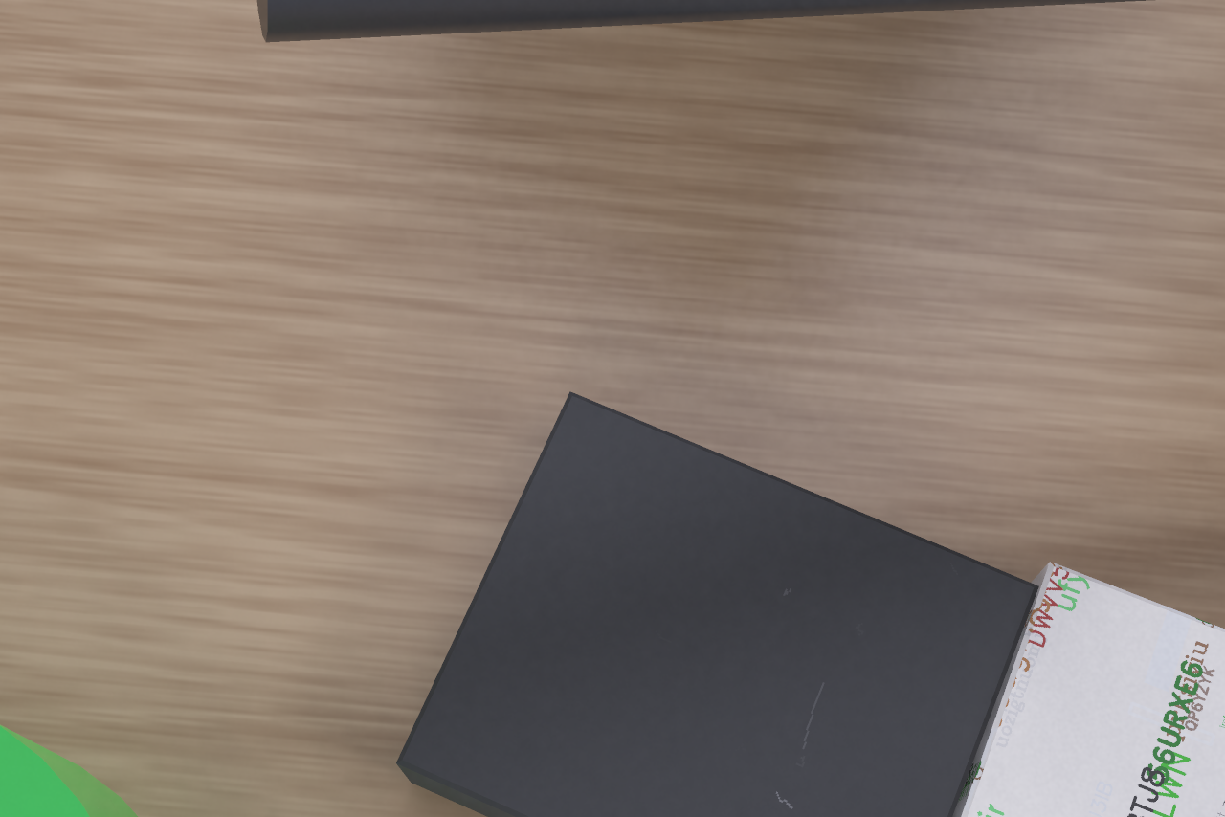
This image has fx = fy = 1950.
Along the camera's viewing axis, the box seen at (710, 647) is 31.1cm out.
The estimated depth of the spot at (1000, 355) from the camera is 35.3cm.
The camera sees the spot at (935, 668) at a depth of 31.0cm.
The segment joining the box seen at (710, 647) and the spot at (436, 679) has a length of 4.4cm.
Judging by eye, the spot at (1047, 539) is 34.2cm from the camera.
The spot at (607, 694) has a depth from the camera of 30.8cm.
